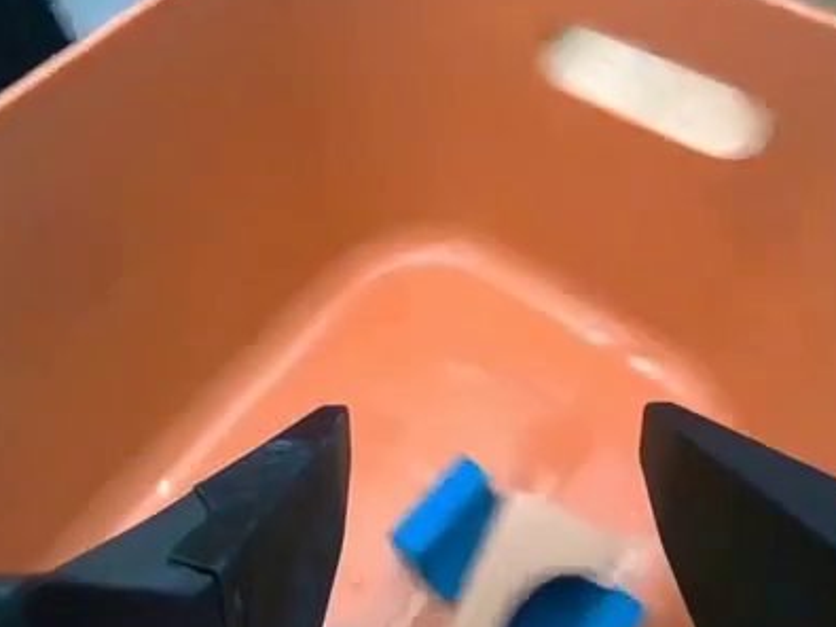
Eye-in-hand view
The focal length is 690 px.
The horizontal and vertical correction to target the orange plastic bin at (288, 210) is six centimetres to the left and one centimetre up.
In the end effector's own frame, reaching the blue block at (439, 532) takes a move of one centimetre to the left, five centimetres down and five centimetres forward.
Measured along the approach axis, the fingertips are short of the orange plastic bin by thirteen centimetres.
